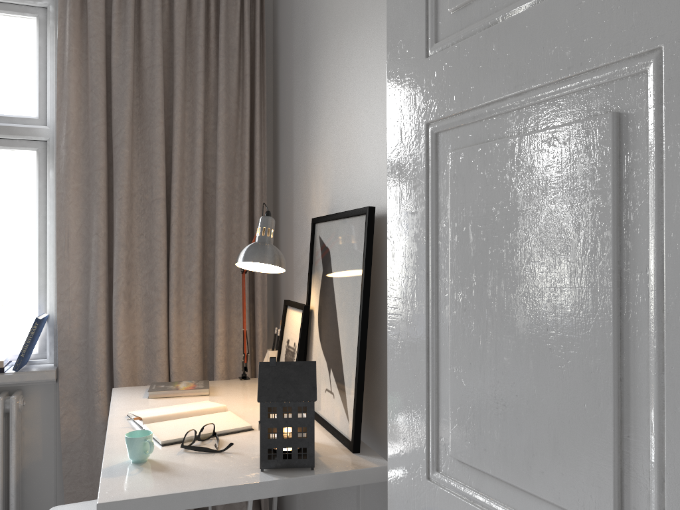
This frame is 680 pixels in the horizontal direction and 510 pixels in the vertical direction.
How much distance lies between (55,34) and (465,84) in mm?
2099

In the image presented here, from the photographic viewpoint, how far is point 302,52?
2.24 metres

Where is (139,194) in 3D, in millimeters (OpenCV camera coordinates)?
(-818, -237, 2407)

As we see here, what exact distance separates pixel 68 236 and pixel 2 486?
0.97 meters

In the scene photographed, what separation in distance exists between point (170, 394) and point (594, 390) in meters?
1.64

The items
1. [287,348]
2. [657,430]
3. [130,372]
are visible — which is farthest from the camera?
[130,372]

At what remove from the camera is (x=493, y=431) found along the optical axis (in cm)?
86

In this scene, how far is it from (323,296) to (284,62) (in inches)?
46.8

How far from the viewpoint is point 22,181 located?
2.46 meters

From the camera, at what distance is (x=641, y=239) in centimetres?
66

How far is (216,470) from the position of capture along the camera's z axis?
1.34 m

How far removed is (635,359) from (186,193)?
2.08m

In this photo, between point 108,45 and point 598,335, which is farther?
point 108,45

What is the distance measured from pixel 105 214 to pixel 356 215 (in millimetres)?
1246

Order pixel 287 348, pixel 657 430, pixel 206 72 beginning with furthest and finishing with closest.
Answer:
pixel 206 72 > pixel 287 348 > pixel 657 430

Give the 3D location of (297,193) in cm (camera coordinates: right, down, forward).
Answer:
(-16, -23, 230)

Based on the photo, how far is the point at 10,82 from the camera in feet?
8.03

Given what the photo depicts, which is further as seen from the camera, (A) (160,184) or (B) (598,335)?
(A) (160,184)

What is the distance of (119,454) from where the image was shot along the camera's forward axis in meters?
1.45

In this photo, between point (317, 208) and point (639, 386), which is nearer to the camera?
point (639, 386)

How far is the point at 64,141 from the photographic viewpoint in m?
2.30

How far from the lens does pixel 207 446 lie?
1.51 metres

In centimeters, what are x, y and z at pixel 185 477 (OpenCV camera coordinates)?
(-34, 50, 130)
